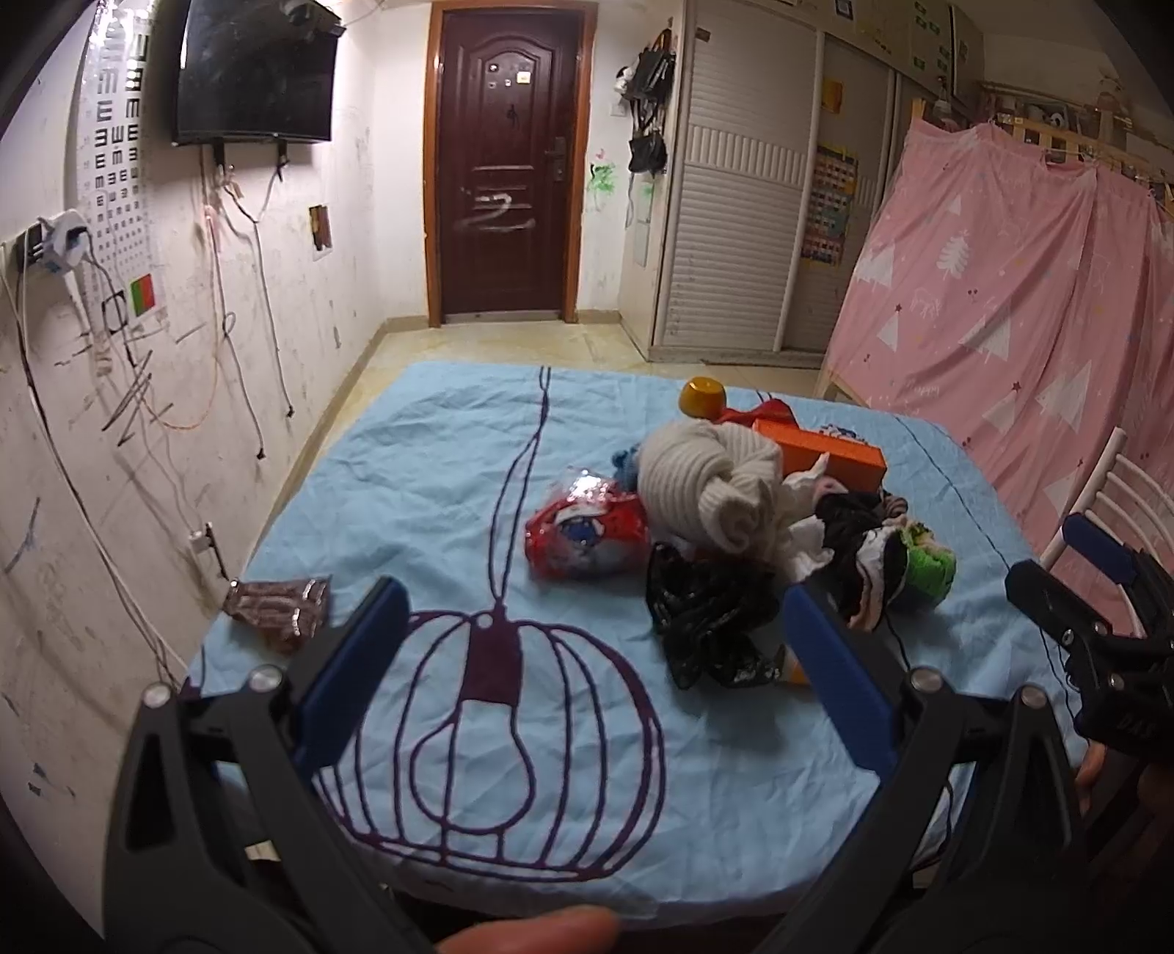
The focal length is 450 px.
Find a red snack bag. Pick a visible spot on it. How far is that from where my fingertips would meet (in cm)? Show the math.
Where the fingertips would meet: at (592, 582), depth: about 13.1 cm
Red snack bag: at (588, 528), depth: about 21.6 cm
Forward = object depth - fingertip depth = 21.6 - 13.1 = 8.5 cm
Right of the fingertips: about -0.2 cm
Down from the fingertips: about -0.4 cm
Total distance = sqrt(forward^2 + right^2 + down^2) = sqrt(8.5^2 + (-0.2)^2 + (-0.4)^2) = 8.5 cm
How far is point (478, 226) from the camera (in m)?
2.271
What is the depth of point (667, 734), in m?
0.157
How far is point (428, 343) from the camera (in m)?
2.335
